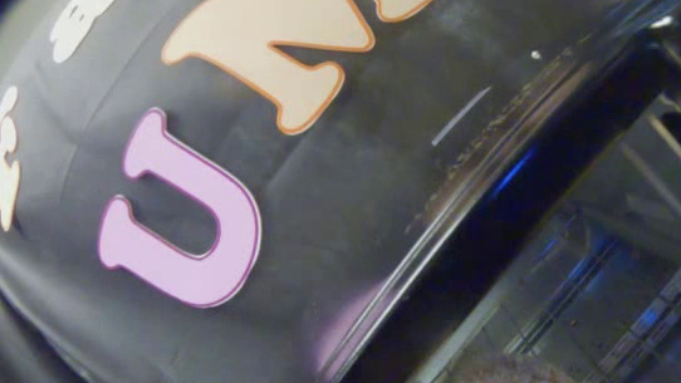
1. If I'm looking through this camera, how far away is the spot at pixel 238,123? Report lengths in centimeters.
~59.0cm
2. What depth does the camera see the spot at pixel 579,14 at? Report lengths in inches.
~20.1in
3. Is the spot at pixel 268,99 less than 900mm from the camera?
Yes
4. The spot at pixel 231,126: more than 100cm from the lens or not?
No
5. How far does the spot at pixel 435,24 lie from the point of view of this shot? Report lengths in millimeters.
~541mm
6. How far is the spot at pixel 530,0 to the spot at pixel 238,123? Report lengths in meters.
~0.459m
